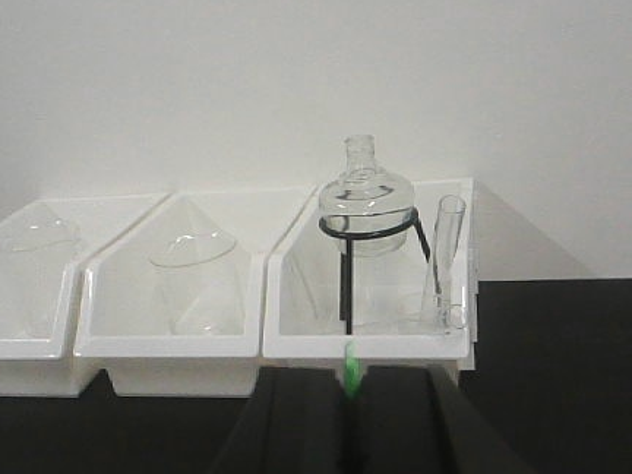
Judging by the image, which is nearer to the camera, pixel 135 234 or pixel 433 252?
pixel 433 252

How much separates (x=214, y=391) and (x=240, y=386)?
0.024 meters

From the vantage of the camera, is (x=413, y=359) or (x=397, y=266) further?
(x=397, y=266)

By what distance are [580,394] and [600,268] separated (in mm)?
202

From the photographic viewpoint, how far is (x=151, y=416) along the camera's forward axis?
0.593 metres

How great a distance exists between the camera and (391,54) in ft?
2.199

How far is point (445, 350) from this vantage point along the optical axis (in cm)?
51.2

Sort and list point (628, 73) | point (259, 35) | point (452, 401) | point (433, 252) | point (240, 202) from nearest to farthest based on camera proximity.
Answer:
point (452, 401) < point (433, 252) < point (628, 73) < point (259, 35) < point (240, 202)

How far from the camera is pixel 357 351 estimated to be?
1.737 ft

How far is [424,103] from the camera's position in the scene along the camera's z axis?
0.681 m

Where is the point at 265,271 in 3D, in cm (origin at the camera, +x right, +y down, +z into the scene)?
(-3.9, 2.7, 56.8)

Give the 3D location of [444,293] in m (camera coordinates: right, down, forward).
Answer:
(0.099, 0.044, 0.558)

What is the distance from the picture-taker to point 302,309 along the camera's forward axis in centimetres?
58.7

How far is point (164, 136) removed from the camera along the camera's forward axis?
0.755 metres

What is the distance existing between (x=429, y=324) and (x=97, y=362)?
29.4 cm

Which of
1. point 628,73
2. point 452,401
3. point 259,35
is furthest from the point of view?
point 259,35

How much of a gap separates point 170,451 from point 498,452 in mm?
492

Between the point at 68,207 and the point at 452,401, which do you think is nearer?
the point at 452,401

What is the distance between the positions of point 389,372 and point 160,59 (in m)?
0.654

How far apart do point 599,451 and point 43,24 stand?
24.87 inches

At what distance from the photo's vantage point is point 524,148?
67.7 cm

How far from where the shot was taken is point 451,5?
64.2 cm

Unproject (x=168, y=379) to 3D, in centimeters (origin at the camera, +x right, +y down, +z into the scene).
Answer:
(-11.9, 11.6, 60.1)
